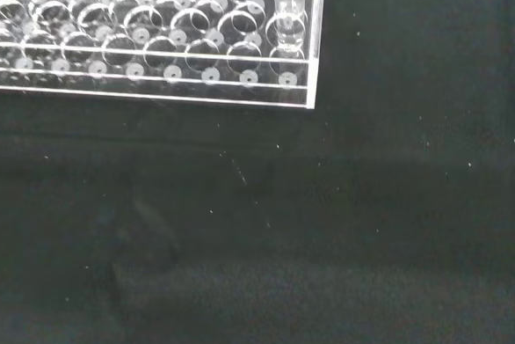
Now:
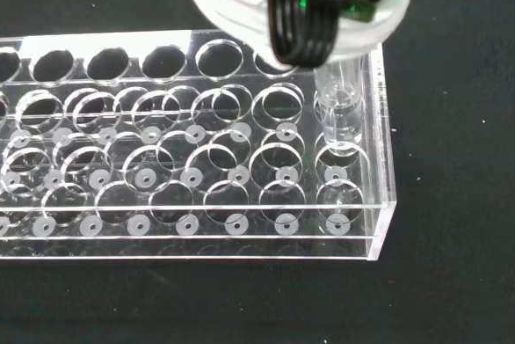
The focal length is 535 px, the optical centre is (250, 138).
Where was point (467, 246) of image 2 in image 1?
[382, 101]
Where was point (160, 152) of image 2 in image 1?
[153, 13]
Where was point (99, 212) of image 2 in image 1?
[105, 56]
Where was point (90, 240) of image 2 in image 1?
[99, 78]
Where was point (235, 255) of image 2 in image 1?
[209, 98]
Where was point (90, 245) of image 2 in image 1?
[98, 83]
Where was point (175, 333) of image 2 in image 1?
[162, 149]
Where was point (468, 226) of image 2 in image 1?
[386, 87]
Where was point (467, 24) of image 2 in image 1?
out of view
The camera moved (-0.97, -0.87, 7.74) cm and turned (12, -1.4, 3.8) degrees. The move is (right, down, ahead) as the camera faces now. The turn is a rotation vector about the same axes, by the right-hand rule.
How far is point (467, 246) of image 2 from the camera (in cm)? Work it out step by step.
In image 1: (382, 101)
Lens distortion: small
Corrected for the turn = (382, 101) rotated by (-12, 1.4, -3.8) degrees = (398, 204)
Shift in x = 398 - 467 = -69 px
Pixels from centre = 398 - 250 = 148 px
Depth = (focal length × move right - pixels from centre × move ahead) / shift = (535 × (-0.97) - 148 × 7.74) / (-69) = (-518.95 - 1145.52) / (-69) = -1664.47 / (-69) = 24.1 cm
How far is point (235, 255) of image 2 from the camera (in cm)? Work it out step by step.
In image 1: (209, 98)
Lens distortion: small
Corrected for the turn = (209, 98) rotated by (-12, 1.4, -3.8) degrees = (223, 213)
Shift in y = 213 - 255 = -42 px
Pixels from centre = 213 - 138 = 75 px
Depth = (focal length × move down - pixels from centre × move ahead) / shift = (535 × (-0.87) - 75 × 7.74) / (-42) = (-465.45 - 580.5) / (-42) = -1045.95 / (-42) = 24.9 cm
